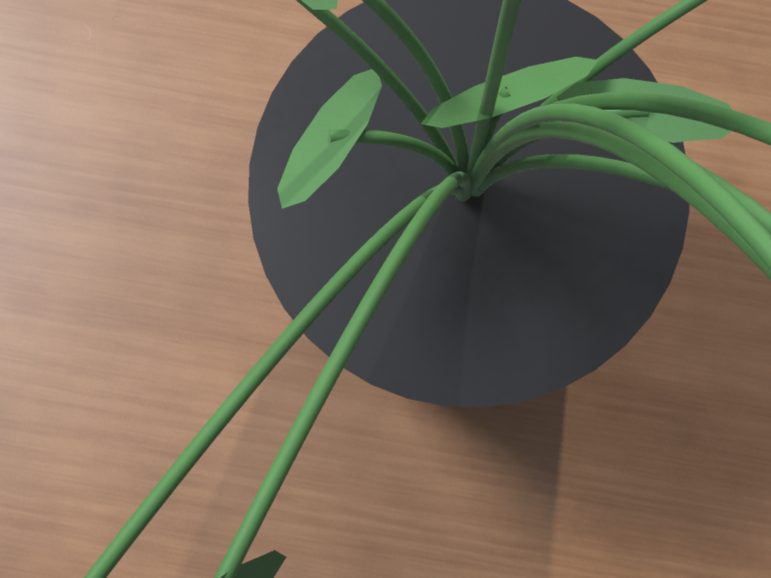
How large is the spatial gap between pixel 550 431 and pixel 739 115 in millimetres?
368

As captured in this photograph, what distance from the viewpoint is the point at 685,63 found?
2.280ft

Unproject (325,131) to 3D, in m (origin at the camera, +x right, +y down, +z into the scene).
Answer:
(-0.018, -0.046, 0.473)

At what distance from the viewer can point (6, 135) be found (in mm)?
690

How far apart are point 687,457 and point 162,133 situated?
10.21 inches

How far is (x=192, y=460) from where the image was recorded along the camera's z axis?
0.364 metres

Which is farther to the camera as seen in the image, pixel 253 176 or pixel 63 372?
pixel 63 372

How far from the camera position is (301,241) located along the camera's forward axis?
1.787 feet

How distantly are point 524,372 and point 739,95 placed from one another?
218 mm

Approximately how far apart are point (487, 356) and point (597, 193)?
0.221 ft

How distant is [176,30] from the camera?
69.7 centimetres

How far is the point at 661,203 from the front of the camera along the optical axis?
1.794 ft

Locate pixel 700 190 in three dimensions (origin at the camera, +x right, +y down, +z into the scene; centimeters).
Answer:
(5.7, -1.8, 29.2)

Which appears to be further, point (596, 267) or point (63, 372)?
point (63, 372)

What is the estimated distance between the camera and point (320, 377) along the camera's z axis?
0.362 metres

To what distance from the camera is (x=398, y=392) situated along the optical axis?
1.759 feet

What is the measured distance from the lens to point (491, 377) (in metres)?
0.537

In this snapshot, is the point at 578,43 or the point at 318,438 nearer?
the point at 578,43

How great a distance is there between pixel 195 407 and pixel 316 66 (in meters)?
0.179

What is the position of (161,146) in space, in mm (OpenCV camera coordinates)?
(-95, -61, 689)

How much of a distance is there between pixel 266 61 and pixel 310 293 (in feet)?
0.606
